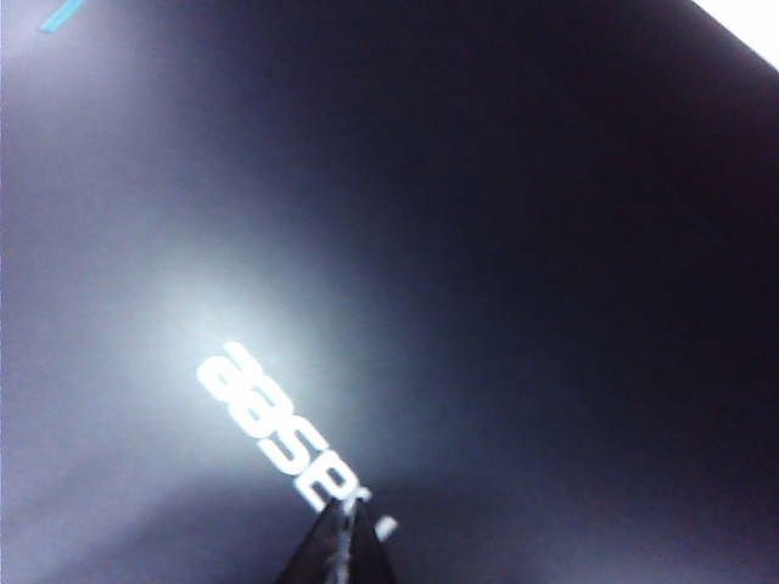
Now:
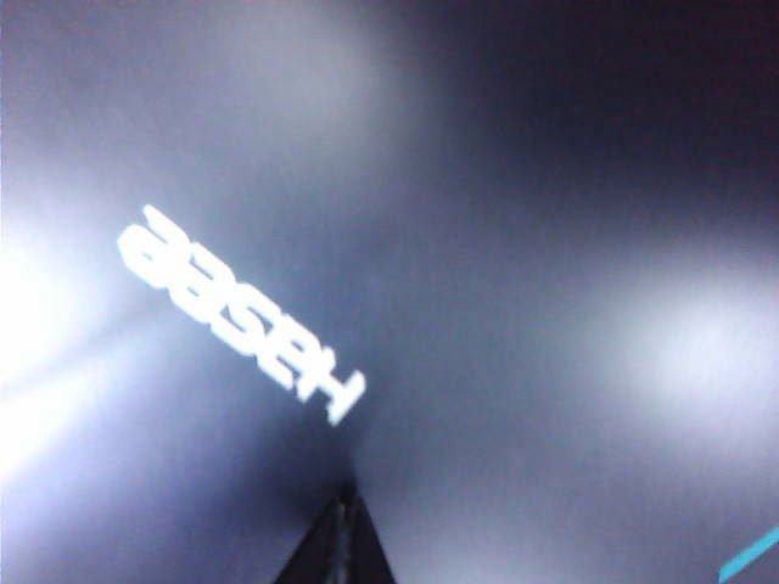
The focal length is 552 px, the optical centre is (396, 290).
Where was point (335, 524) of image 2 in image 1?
on the gripper
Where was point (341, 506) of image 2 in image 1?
on the gripper
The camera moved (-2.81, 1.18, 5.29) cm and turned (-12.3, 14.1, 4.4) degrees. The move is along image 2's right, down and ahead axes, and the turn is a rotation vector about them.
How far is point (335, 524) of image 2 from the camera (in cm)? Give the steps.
In image 1: it moves with the camera, so can't triangulate
Depth: about 8.5 cm
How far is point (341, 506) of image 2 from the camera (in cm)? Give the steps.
In image 1: it moves with the camera, so can't triangulate
Depth: about 9.0 cm
